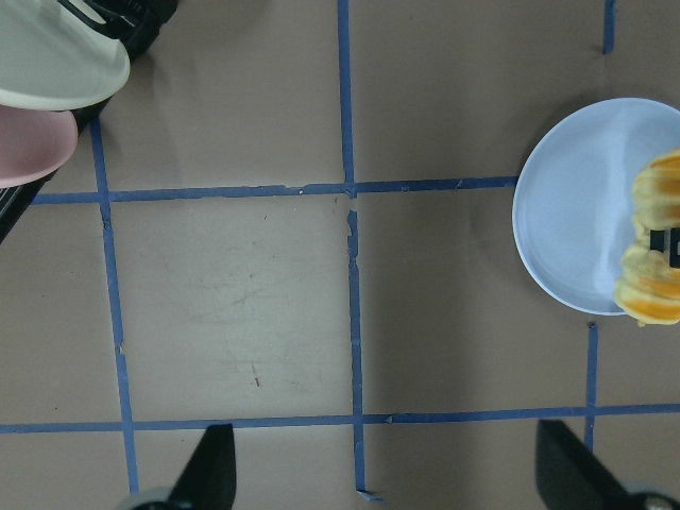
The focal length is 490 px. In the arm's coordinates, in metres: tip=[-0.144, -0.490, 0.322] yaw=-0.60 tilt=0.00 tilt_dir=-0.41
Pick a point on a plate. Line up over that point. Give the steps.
Plate: pixel (572, 206)
Spot straight below the gripper: (357, 277)
Offset right in the picture: about 0.209 m
Offset up in the picture: about 0.066 m
Picture right, in the arm's axes = (cos(yaw), sin(yaw)) = (cos(-0.60), sin(-0.60)) = (0.825, -0.565)
Picture up, in the arm's axes = (-sin(yaw), cos(yaw)) = (0.565, 0.825)
Move = offset right * picture right + offset up * picture up = 0.209 * (0.825, -0.565) + 0.066 * (0.565, 0.825) = (0.210, -0.064) m
Goal = tip + move = (-0.144, -0.490) + (0.210, -0.064) = (0.066, -0.554) m
Distance to move = sqrt(0.210^2 + (-0.064)^2) = 0.220 m
Lined up to begin with (within 0.02 m)? 0.220 >= 0.02, so no
